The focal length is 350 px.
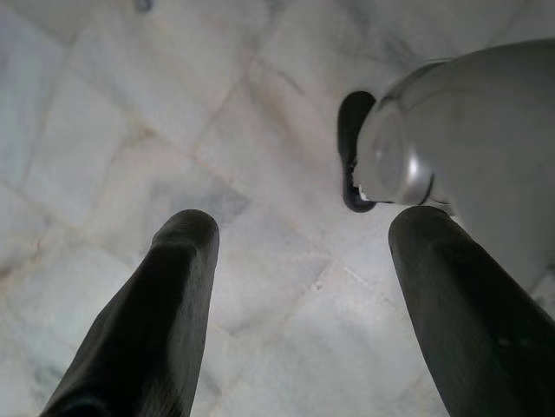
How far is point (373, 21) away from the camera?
538 millimetres

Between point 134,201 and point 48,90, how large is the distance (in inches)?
9.18

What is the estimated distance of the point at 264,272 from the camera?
62.7cm

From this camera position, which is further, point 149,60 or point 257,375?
point 257,375

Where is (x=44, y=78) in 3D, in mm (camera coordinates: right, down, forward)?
(-397, -218, 593)

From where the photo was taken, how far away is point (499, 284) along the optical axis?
6.6 centimetres

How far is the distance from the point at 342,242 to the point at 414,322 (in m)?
0.519

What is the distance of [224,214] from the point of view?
0.614m

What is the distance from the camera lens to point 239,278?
24.94 inches

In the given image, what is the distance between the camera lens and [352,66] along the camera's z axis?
1.823 feet

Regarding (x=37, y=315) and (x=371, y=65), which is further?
(x=37, y=315)

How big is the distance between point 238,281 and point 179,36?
0.424 metres

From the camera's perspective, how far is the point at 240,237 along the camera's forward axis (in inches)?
24.39

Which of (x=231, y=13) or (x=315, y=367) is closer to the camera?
(x=231, y=13)

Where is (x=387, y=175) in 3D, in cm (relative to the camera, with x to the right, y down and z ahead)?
(7.6, -2.4, 25.2)

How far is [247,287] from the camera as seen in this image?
635mm

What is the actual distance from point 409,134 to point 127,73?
52.4 cm

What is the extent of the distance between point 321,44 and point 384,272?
0.387 meters

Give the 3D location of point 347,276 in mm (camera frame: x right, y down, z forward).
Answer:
(115, 118, 613)

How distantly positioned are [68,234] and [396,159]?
0.635 meters

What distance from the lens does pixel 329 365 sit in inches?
25.37
